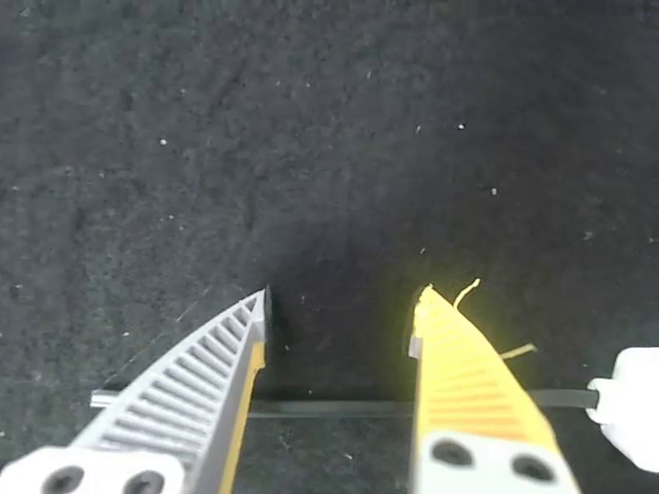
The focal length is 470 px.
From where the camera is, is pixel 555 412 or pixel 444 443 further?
pixel 555 412

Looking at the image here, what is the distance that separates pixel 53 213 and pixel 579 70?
5.27 inches

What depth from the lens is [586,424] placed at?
13.4 centimetres

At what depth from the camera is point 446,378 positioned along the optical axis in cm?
9.5

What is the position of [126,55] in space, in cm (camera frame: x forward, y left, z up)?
(10.9, 4.4, 4.3)

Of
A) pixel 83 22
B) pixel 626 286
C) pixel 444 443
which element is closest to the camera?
pixel 444 443

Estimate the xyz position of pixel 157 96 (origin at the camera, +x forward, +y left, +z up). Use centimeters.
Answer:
(11.1, 3.8, 3.4)

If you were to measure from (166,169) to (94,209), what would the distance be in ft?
0.065

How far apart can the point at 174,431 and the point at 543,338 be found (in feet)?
0.327

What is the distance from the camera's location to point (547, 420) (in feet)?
0.433

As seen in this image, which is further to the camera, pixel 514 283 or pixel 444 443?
pixel 514 283

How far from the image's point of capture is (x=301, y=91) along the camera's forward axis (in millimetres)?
113

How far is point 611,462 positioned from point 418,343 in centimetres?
7.8

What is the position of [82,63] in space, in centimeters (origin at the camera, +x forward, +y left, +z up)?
(10.9, 5.4, 4.1)

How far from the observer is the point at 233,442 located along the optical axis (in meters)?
0.086

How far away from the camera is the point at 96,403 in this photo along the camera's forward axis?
4.73 inches

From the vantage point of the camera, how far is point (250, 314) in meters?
0.105

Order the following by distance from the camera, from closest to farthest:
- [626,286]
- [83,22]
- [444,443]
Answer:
[444,443]
[83,22]
[626,286]

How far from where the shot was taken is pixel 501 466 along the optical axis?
7.2 centimetres

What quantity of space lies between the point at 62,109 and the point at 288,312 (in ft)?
0.238

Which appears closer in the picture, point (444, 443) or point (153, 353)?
point (444, 443)

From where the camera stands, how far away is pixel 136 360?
0.120 m
